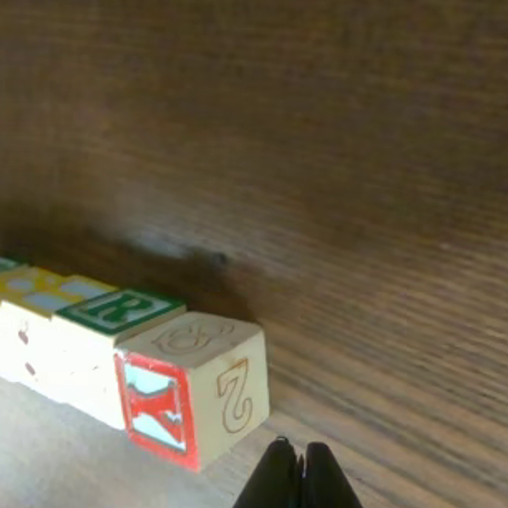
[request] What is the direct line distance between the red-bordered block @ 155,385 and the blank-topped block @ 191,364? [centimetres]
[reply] They're about 1.4 cm apart.
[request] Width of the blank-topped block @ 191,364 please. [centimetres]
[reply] I'd put it at 4.0 cm.
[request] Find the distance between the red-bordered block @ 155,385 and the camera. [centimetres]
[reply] About 13.9 cm.
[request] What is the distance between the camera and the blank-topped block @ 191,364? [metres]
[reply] About 0.133 m.
